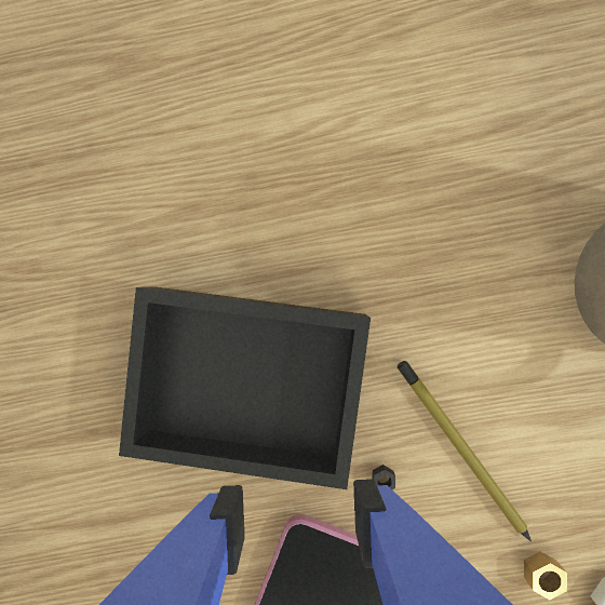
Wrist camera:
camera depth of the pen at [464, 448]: 0.224 m
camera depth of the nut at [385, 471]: 0.227 m
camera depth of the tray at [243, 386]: 0.232 m
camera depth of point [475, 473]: 0.226 m
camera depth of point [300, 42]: 0.223 m
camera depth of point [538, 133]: 0.219 m
